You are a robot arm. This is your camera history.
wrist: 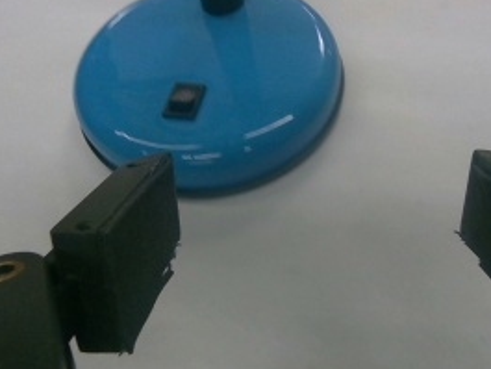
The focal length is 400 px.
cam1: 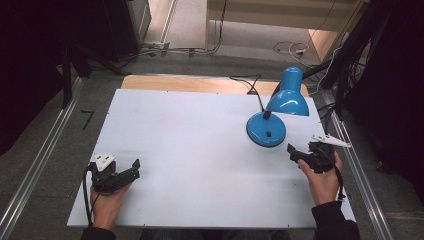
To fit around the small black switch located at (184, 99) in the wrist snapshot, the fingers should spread 1.5 cm.
